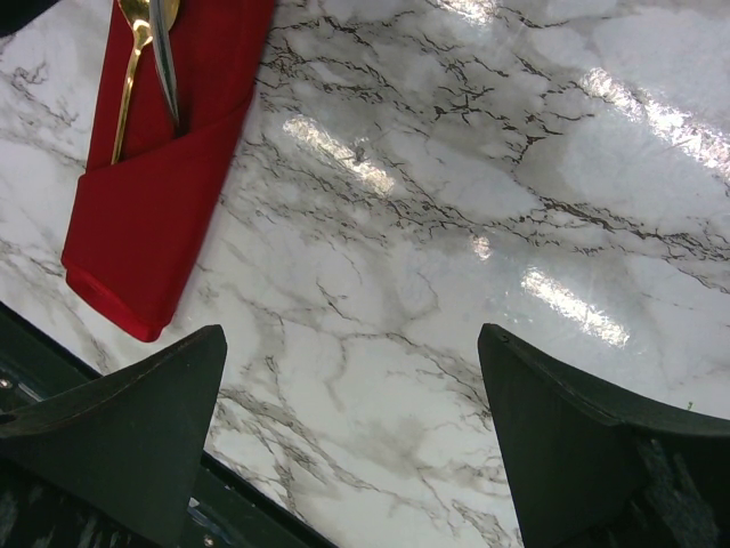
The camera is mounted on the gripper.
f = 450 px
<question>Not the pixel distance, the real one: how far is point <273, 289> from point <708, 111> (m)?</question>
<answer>~0.223m</answer>
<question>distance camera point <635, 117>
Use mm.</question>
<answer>~174mm</answer>
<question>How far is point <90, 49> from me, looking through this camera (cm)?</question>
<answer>~24.6cm</answer>
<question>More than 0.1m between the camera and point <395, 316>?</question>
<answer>Yep</answer>
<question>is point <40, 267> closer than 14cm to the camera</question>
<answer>Nope</answer>
